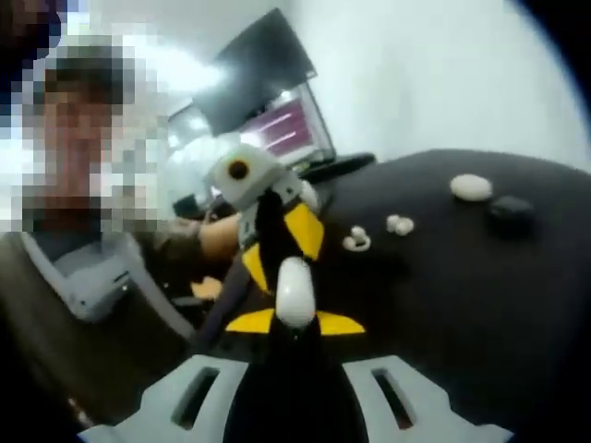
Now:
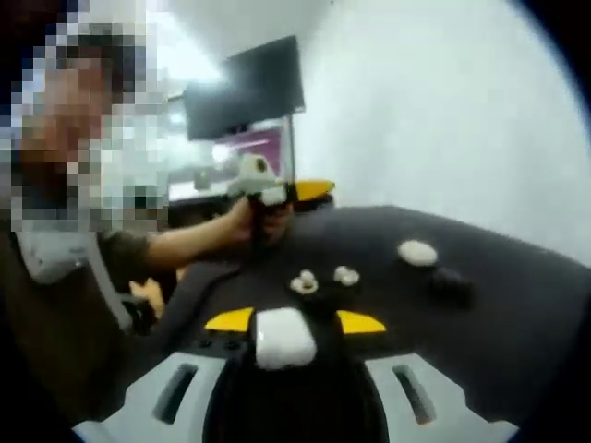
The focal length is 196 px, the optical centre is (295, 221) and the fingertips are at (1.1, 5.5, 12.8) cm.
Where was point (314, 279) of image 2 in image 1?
[366, 234]
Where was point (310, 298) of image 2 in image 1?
[363, 255]
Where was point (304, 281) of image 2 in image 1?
[356, 239]
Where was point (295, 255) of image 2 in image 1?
[343, 216]
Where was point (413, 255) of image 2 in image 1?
[466, 190]
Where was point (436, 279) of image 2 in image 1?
[496, 209]
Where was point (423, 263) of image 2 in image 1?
[478, 197]
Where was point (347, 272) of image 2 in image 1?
[400, 220]
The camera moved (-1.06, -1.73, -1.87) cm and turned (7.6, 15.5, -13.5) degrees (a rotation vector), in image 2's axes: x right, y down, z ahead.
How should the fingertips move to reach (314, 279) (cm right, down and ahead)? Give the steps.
Same point in image 1: (366, 234)
Lens distortion: too large to triangulate
Estimated depth: about 22.1 cm
Right of the camera: about 2.2 cm
Down from the camera: about 6.7 cm
From the fingertips = (right, down, depth) - fingertips = (2.2, 6.7, 22.1) - (1.1, 5.5, 12.8) = (1.1, 1.2, 9.3) cm
Would closing now pinch that exact spot? no
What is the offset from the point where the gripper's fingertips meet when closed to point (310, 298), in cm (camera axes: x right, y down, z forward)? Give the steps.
Same point in image 1: (363, 255)
Lens distortion: too large to triangulate
Estimated depth: about 19.8 cm
Right of the camera: about 1.7 cm
Down from the camera: about 8.2 cm
From the fingertips = (right, down, depth) - fingertips = (1.7, 8.2, 19.8) - (1.1, 5.5, 12.8) = (0.6, 2.7, 7.0) cm
Would closing now pinch that exact spot? no
